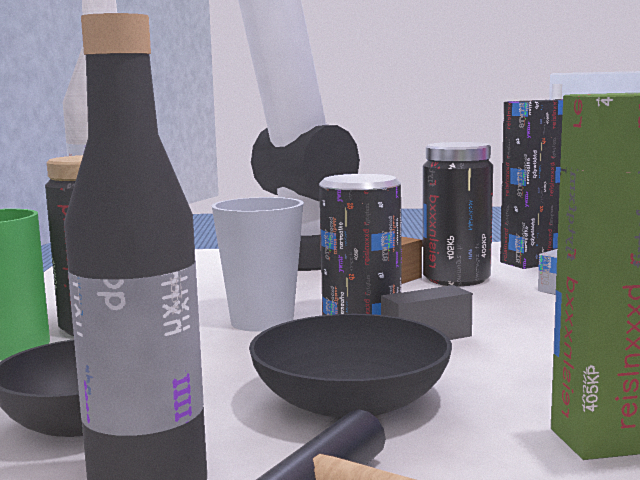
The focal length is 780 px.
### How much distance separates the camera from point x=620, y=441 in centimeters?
42 centimeters.

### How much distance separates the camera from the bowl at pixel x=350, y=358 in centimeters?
54 centimeters.

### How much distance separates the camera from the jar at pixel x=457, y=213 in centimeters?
75 centimeters.

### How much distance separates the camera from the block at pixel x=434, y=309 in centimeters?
60 centimeters.

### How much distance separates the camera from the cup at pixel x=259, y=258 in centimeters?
62 centimeters.

